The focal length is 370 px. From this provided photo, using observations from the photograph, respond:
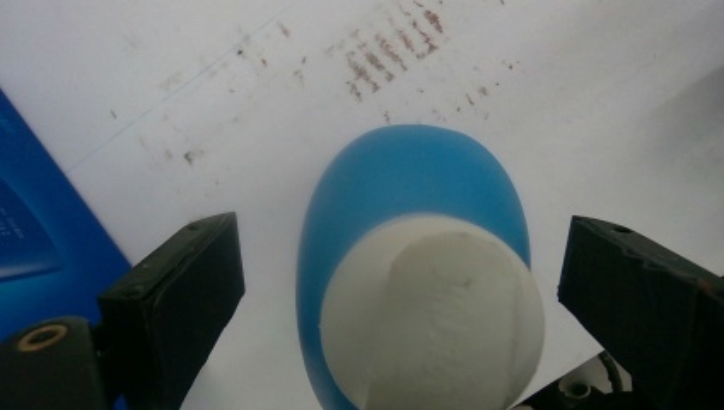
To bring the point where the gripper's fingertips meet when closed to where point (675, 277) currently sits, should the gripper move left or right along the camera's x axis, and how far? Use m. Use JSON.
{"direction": "right", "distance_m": 0.045}

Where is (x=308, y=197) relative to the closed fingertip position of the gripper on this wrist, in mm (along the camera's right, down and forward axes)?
(-45, -13, 128)

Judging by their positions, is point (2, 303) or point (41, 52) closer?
point (2, 303)

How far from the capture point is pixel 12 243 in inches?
7.13

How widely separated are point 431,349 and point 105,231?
10.49 inches

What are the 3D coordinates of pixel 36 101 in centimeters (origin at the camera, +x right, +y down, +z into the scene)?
(-21.6, -6.9, 24.3)

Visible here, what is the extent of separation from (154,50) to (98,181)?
95 mm

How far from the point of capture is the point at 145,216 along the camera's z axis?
9.66 inches

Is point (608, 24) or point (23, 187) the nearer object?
point (23, 187)

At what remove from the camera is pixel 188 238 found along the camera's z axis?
0.08 m

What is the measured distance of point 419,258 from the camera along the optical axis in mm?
45

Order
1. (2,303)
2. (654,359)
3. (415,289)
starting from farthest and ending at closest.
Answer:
1. (2,303)
2. (654,359)
3. (415,289)

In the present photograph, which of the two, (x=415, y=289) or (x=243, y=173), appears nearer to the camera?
(x=415, y=289)

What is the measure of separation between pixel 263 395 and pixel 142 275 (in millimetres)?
218

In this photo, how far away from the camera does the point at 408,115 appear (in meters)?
0.24

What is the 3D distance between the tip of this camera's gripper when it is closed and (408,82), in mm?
149

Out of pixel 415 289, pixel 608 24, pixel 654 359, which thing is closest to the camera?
pixel 415 289

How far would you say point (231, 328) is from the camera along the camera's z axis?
248 millimetres

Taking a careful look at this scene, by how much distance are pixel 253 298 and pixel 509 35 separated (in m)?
0.24

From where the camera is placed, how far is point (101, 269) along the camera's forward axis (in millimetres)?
221

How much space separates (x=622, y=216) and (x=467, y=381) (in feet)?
0.81

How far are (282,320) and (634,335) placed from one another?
211 millimetres

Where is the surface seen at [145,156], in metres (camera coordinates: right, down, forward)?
(-0.143, -0.033, 0.243)

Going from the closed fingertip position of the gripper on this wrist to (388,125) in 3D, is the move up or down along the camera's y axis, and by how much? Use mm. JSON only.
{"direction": "up", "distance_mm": 59}

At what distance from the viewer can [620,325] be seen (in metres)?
0.08

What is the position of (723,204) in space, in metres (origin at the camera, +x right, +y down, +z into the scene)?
(0.228, -0.001, 0.233)

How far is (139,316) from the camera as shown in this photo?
6.1 cm
